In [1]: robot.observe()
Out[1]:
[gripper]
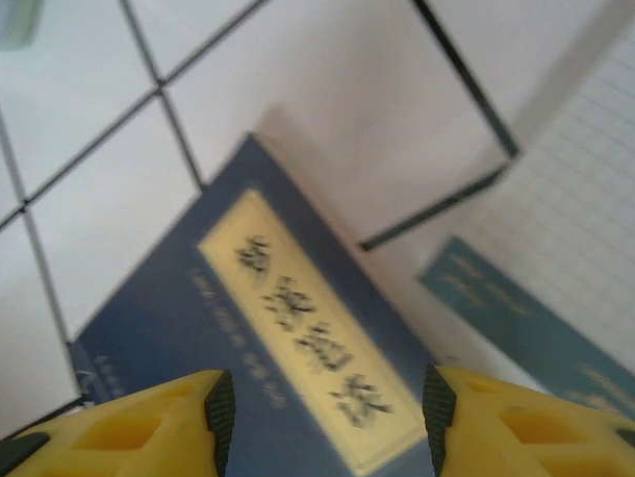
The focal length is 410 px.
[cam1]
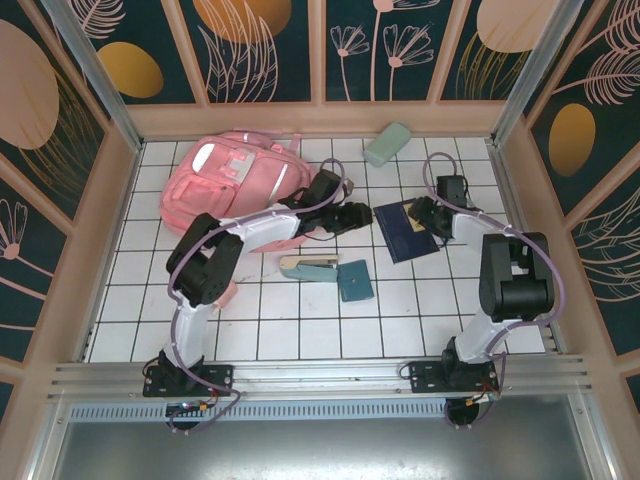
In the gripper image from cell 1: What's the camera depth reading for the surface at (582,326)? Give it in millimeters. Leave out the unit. 96
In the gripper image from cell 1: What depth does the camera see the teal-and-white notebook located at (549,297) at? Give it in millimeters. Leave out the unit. 99
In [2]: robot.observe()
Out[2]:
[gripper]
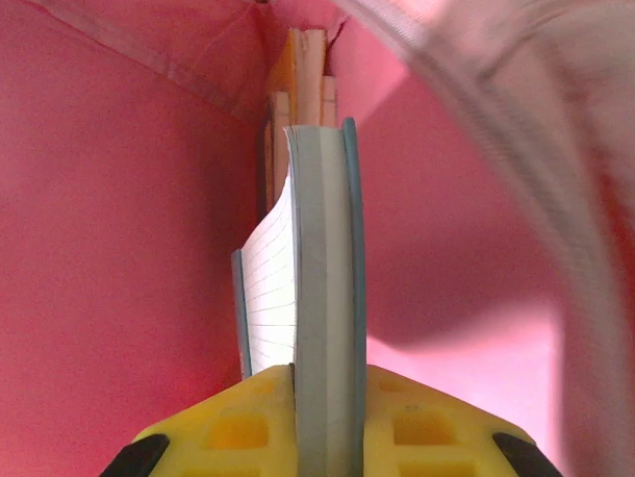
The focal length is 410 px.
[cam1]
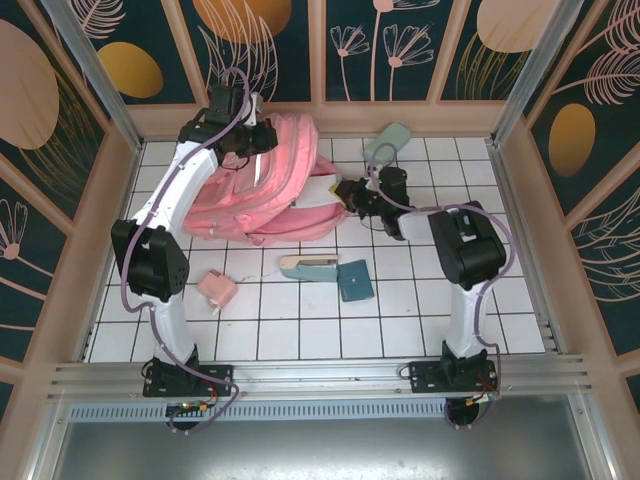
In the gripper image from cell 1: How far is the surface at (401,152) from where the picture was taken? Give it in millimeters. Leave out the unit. 130
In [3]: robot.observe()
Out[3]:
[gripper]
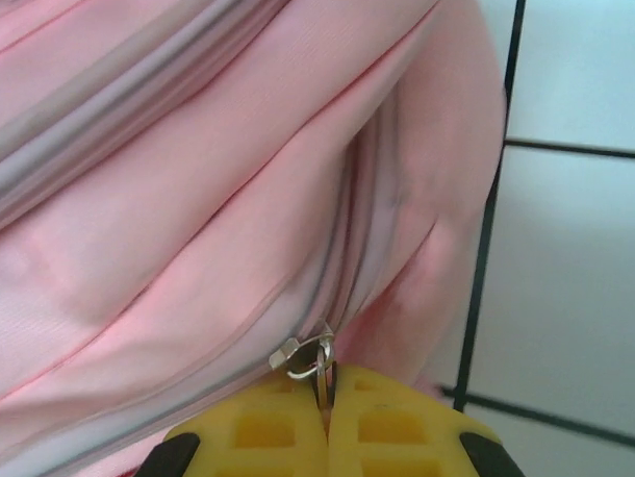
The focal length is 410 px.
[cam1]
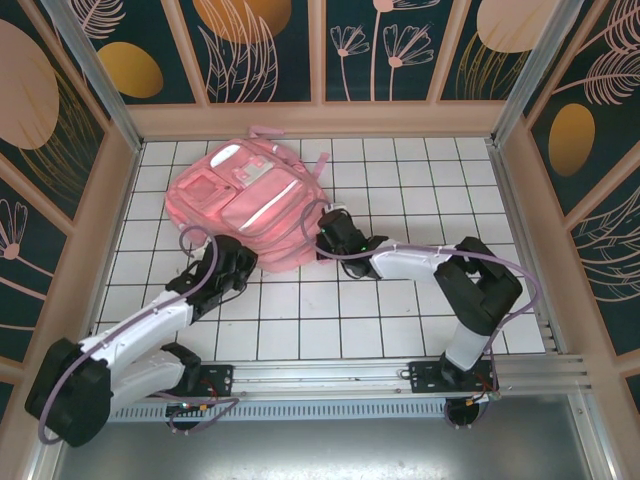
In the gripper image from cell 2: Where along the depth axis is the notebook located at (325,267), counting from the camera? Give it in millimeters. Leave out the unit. 71
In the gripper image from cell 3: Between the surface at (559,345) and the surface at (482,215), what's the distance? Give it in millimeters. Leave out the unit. 52
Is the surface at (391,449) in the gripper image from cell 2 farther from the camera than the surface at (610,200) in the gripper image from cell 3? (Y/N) N
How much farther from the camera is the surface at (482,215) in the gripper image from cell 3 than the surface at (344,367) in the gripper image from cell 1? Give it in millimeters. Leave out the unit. 33
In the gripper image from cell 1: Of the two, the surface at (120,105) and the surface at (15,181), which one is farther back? surface at (15,181)
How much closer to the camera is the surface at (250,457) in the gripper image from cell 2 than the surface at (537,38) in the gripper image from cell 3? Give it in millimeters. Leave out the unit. 119
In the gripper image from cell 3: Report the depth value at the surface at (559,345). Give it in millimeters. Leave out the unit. 139
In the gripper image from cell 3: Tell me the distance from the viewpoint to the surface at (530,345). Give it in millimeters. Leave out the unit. 141
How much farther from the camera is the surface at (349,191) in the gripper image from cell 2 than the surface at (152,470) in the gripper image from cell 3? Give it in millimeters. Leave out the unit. 20
